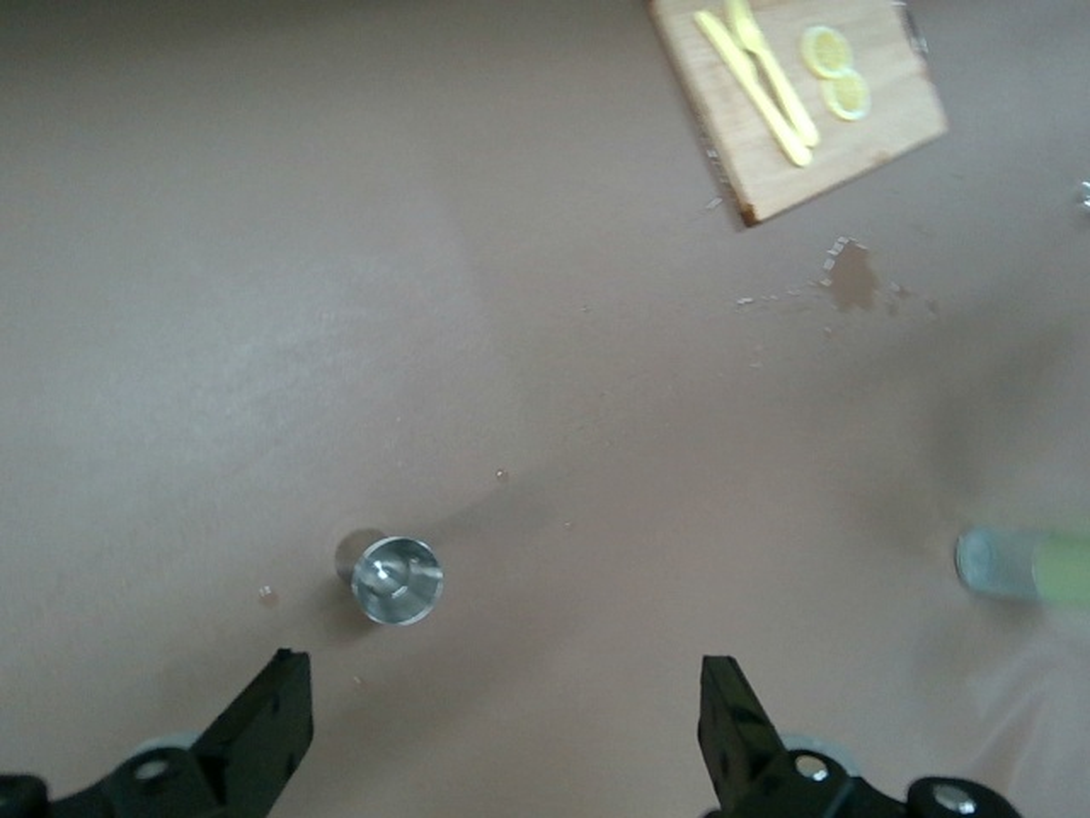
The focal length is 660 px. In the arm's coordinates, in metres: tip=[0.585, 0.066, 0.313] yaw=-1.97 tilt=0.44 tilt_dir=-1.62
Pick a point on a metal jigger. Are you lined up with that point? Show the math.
Metal jigger: at (392, 575)
Spot straight below the gripper: (350, 534)
Gap right in the picture: about 0.009 m
Gap up in the picture: about -0.011 m
Picture right, in the arm's axes = (cos(yaw), sin(yaw)) = (cos(-1.97), sin(-1.97)) = (-0.389, -0.921)
Picture up, in the arm's axes = (-sin(yaw), cos(yaw)) = (0.921, -0.389)
Move = gap right * picture right + gap up * picture up = 0.009 * (-0.389, -0.921) + (-0.011) * (0.921, -0.389) = (-0.014, -0.004) m
Goal = tip + move = (0.585, 0.066) + (-0.014, -0.004) = (0.571, 0.062) m
Distance to move = sqrt((-0.014)^2 + (-0.004)^2) = 0.015 m
Lined up (within 0.02 m)? 0.015 < 0.02, so yes
